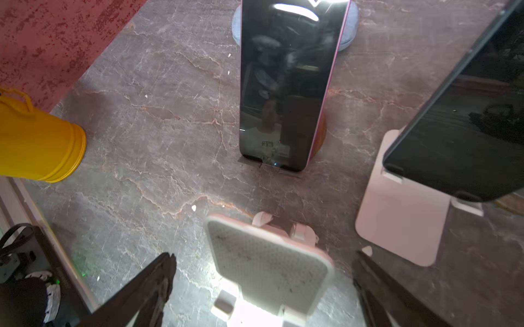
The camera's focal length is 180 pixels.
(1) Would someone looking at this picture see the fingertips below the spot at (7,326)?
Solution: no
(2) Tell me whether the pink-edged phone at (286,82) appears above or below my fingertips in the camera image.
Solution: above
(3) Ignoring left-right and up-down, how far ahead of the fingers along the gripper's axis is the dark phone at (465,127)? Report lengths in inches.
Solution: 1.5 in
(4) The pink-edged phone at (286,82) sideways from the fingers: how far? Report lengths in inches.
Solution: right: 0.9 in
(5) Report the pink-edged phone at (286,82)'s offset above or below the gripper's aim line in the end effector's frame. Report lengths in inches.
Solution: up: 2.9 in
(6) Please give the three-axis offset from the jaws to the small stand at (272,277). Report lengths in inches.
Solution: right: 0.3 in, then down: 0.5 in, then forward: 0.0 in
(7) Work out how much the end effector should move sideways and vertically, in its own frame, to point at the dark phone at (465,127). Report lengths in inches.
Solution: right: 4.6 in, then up: 2.2 in
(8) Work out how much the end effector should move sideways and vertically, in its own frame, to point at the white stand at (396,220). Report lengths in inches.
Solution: right: 5.2 in, then down: 1.6 in
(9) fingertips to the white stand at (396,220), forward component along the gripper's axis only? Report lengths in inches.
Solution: 2.7 in
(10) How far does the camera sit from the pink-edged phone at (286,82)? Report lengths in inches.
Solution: 5.6 in
